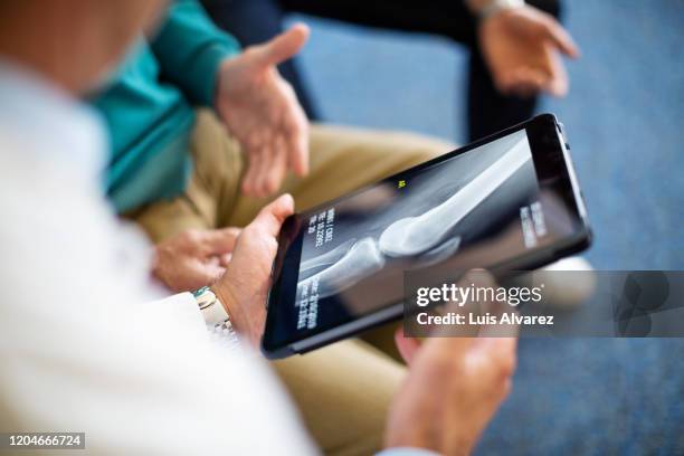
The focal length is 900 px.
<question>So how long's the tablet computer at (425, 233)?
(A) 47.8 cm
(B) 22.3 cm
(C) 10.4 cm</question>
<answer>(B)</answer>
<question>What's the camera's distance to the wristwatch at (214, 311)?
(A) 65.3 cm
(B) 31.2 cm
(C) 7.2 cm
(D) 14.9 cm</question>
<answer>(A)</answer>
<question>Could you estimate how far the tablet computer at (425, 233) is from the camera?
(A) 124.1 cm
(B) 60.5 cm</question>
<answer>(B)</answer>
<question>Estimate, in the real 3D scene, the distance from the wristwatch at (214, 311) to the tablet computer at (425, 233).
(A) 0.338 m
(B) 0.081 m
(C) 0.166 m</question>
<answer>(C)</answer>
